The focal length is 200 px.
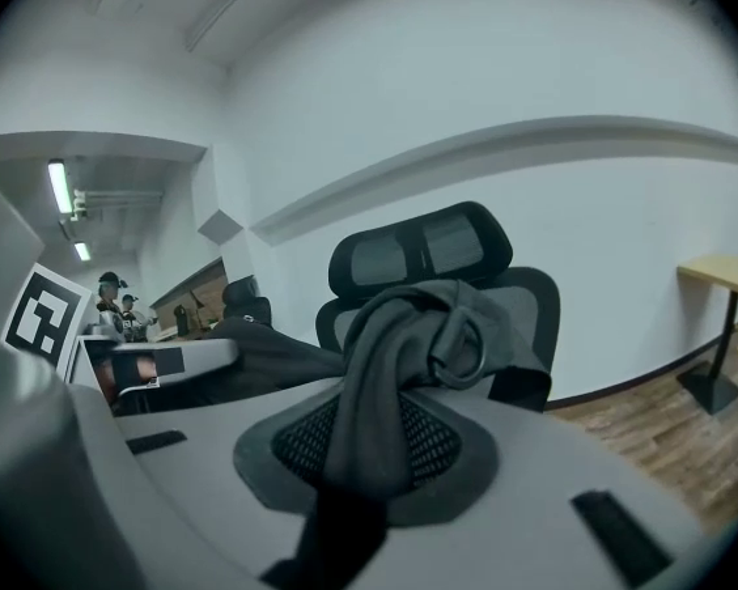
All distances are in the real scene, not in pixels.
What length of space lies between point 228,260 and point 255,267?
322 mm

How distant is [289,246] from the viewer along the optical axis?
1.16m

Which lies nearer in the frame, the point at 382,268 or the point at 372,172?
the point at 382,268

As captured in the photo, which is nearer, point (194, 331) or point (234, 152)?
point (234, 152)

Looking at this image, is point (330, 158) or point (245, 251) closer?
point (330, 158)

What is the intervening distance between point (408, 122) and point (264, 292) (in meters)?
1.20

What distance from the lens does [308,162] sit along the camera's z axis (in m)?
0.82

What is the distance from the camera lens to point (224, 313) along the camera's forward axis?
1192mm

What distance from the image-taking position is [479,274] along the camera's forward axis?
0.32 meters

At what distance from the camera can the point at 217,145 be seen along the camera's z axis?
0.89 meters

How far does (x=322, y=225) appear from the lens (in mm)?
1036

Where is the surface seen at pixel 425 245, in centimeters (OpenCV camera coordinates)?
(11.4, -9.9, 37.7)

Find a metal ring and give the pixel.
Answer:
(461, 342)

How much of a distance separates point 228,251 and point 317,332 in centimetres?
122.0

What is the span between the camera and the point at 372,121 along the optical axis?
0.66 meters

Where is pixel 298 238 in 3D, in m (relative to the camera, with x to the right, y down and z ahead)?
(-0.423, -0.338, 1.122)

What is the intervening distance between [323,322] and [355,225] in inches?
25.58

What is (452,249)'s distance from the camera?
0.34m

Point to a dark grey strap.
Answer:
(372, 393)
